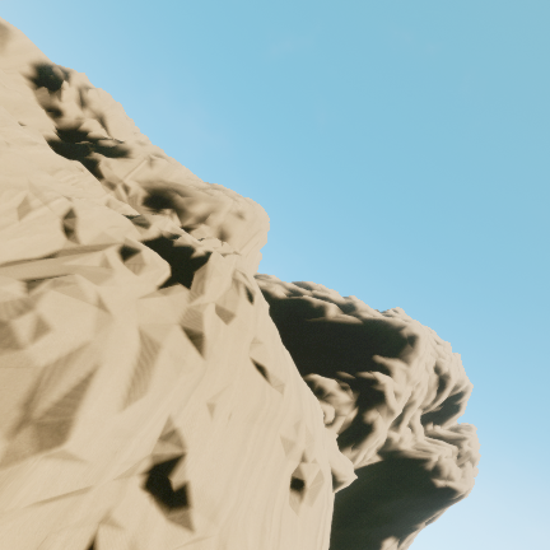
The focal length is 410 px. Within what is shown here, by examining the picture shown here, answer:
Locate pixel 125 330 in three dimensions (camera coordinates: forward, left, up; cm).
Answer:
(978, 355, -135)

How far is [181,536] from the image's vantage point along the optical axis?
9.23 m

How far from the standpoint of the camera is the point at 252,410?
39.3 feet

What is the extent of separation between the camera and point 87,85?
2983cm

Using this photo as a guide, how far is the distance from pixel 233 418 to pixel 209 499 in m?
2.06

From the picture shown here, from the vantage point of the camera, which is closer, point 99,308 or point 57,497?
point 57,497

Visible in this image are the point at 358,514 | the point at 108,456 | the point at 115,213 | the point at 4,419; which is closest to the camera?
the point at 4,419

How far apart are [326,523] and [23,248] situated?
13451 mm

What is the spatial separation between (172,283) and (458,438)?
121ft

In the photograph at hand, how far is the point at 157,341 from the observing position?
10.0 metres

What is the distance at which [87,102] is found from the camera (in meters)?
29.1

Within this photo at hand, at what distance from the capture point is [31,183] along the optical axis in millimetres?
13497

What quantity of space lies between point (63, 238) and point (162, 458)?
732 cm

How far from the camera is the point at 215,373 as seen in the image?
10.7 meters

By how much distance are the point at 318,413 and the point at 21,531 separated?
40.5 feet

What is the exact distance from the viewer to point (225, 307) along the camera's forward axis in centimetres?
1324

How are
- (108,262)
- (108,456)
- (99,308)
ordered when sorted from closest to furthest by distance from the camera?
(108,456), (99,308), (108,262)

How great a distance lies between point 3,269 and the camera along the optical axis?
988 cm

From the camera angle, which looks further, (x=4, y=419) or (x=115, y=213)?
(x=115, y=213)

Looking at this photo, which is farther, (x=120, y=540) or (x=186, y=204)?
(x=186, y=204)

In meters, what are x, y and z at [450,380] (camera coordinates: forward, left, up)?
(37.47, -16.58, -10.01)

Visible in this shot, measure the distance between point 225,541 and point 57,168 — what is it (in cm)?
1562

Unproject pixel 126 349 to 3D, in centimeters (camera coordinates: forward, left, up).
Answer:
(931, 336, -172)
